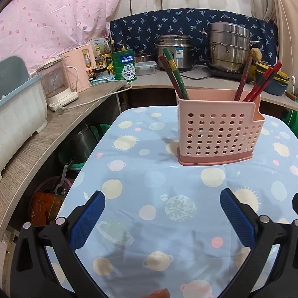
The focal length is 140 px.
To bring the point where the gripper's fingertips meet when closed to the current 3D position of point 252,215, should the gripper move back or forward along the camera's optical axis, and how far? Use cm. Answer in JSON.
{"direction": "back", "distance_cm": 6.8}

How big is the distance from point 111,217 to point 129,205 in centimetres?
4.1

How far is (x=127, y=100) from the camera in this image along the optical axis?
2.745ft

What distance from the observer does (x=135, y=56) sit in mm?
928

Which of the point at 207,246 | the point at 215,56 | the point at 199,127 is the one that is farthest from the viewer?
the point at 215,56

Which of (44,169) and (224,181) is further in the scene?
(44,169)

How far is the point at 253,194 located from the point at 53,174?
0.818 meters

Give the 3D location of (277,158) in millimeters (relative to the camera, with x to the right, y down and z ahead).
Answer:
(335, 24, 253)

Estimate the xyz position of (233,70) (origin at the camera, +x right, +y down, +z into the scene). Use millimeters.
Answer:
(492, -471, 628)

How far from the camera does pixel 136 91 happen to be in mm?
794

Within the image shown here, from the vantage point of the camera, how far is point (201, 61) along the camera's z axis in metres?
0.967

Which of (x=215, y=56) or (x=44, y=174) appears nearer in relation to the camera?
(x=44, y=174)

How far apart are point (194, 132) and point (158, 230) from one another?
178 millimetres

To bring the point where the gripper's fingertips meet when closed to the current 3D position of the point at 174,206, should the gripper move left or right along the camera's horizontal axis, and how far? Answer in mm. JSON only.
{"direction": "right", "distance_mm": 31}

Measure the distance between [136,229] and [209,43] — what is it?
943mm

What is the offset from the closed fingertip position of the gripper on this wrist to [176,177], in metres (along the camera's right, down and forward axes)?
(0.043, 0.022, 0.143)

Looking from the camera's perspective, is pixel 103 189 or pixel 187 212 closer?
pixel 187 212

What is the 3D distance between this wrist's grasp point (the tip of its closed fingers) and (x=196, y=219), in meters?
0.128

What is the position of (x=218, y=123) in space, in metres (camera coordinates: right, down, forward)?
(0.119, -0.044, 0.217)

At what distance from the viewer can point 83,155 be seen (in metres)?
0.613

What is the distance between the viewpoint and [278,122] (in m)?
0.372

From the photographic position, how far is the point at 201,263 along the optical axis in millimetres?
144

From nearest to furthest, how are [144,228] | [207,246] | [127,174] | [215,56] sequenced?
[207,246], [144,228], [127,174], [215,56]

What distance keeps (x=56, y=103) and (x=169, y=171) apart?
531 mm

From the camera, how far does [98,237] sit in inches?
7.71

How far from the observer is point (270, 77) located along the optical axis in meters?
0.130

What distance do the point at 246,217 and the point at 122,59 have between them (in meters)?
0.771
